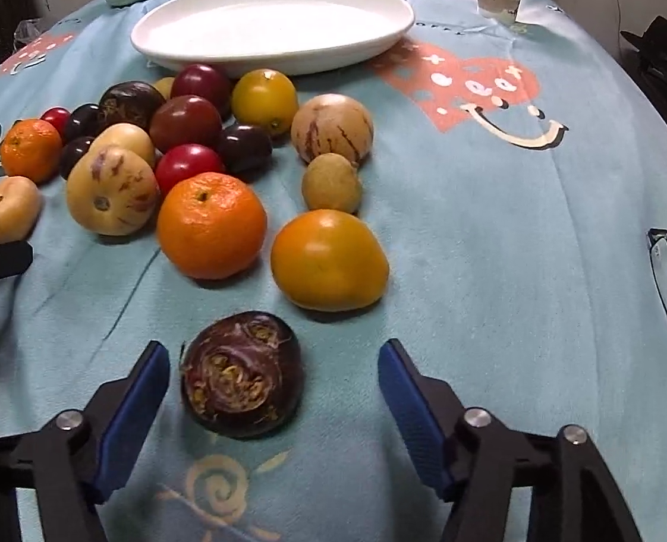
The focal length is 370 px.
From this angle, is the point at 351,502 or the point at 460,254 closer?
the point at 351,502

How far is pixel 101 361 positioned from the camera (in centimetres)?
12.3

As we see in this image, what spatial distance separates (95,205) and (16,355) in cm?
8.1

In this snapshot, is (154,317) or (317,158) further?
(317,158)

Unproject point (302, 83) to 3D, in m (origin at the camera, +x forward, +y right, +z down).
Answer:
(0.231, -0.018, -0.131)

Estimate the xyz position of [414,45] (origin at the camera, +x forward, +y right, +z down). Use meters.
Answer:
(0.275, 0.080, -0.196)

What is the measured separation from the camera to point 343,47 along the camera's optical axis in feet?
0.668

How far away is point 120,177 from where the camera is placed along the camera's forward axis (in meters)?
0.135

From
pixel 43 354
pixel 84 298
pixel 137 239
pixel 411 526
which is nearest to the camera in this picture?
pixel 411 526

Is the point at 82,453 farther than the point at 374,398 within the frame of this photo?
No

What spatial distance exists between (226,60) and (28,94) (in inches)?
10.90

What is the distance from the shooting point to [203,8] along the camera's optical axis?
308 millimetres

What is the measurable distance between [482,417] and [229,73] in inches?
9.14

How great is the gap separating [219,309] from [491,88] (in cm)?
24.5

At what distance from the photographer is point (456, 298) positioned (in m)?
0.143

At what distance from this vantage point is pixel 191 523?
3.65 inches

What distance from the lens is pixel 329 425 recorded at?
11.6cm

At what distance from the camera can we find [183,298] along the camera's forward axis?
0.142 metres

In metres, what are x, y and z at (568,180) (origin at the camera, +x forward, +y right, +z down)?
(0.180, 0.142, -0.050)

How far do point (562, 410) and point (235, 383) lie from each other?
0.401ft

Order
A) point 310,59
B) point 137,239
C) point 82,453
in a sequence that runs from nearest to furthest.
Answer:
point 82,453 → point 137,239 → point 310,59

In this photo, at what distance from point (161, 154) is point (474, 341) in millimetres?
178

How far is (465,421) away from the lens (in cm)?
7.6
